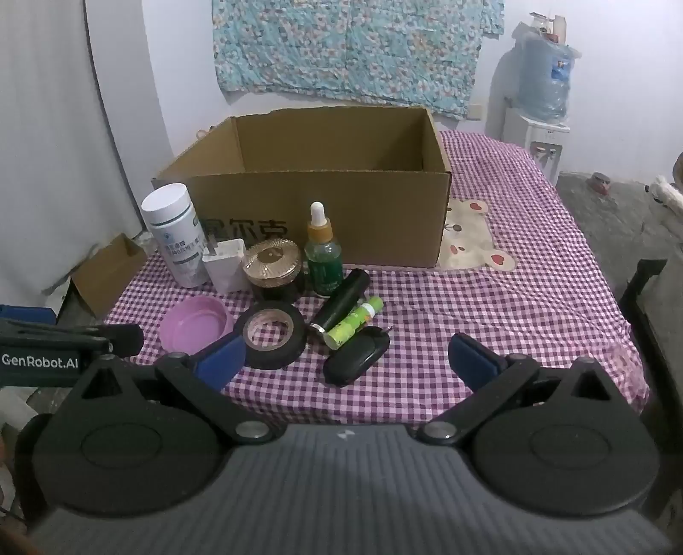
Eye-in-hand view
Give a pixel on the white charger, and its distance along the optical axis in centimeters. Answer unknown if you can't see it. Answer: [224, 265], 30.7 cm
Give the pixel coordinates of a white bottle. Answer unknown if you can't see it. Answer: [175, 238]
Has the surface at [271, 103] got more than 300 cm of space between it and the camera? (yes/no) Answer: no
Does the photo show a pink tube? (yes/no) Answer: no
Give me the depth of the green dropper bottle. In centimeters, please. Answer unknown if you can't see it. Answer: approximately 28.7 cm
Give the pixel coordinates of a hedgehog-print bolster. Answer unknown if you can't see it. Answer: unknown
